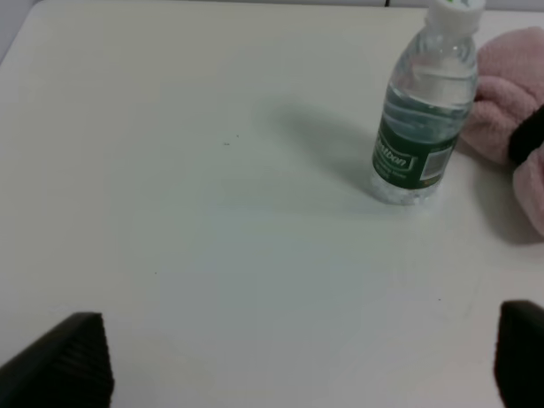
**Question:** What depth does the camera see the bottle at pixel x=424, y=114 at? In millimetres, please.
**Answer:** In this image, the depth of the bottle at pixel x=424, y=114 is roughly 389 mm.

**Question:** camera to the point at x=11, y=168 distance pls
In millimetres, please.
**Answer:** The depth of the point at x=11, y=168 is 475 mm.

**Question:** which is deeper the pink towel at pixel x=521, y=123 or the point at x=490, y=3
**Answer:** In this photo, of the pink towel at pixel x=521, y=123 and the point at x=490, y=3, the more distant one is the point at x=490, y=3.

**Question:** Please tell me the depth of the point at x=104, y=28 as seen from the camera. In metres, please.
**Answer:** The range from the camera to the point at x=104, y=28 is 0.610 m.

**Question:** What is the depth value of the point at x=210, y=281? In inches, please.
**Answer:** The point at x=210, y=281 sits 16.2 in from the camera.

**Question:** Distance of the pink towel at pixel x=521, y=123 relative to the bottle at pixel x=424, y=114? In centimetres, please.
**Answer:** The segment joining the bottle at pixel x=424, y=114 and the pink towel at pixel x=521, y=123 has a length of 11.4 cm.

